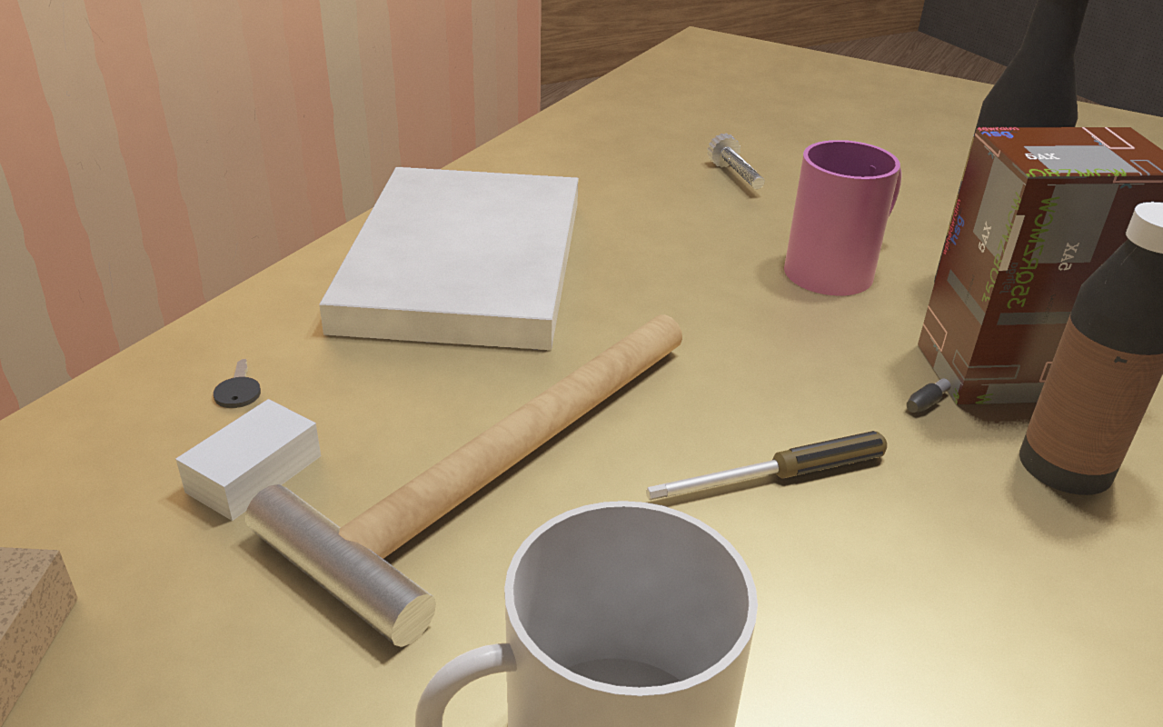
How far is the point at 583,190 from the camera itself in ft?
2.79

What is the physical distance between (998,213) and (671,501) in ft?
0.81

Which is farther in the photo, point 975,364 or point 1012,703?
point 975,364

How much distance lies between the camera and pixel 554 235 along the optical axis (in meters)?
0.73

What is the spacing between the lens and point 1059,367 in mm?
529

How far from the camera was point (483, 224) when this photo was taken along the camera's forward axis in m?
0.74

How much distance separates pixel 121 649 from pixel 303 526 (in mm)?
94

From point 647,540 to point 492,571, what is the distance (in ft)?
0.39

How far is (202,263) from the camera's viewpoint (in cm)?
97.6

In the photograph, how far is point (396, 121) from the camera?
116.9cm

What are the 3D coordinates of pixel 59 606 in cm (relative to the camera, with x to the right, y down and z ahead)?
(-23.9, 11.2, 45.1)

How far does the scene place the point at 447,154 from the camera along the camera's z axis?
1281 mm

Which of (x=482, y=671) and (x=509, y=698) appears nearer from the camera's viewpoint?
(x=482, y=671)

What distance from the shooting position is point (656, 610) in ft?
1.38

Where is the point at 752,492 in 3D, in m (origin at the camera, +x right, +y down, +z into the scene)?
(0.095, 0.071, 0.543)

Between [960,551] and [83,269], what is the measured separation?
0.74 m

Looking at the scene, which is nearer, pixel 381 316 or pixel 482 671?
pixel 482 671
